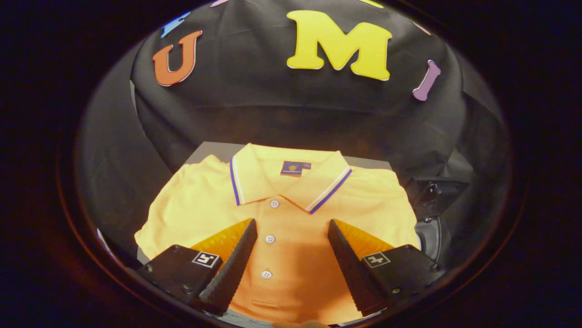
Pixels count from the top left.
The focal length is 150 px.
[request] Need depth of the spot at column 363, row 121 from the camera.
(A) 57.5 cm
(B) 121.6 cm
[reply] A
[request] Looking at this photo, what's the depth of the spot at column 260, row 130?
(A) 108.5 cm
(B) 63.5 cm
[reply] B
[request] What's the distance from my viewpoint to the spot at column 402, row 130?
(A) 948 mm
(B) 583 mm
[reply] B
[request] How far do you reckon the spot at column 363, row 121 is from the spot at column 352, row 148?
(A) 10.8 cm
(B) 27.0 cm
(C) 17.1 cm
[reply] C
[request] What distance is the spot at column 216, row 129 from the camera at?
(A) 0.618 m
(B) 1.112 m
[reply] A
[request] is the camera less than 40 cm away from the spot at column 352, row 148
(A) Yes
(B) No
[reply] B
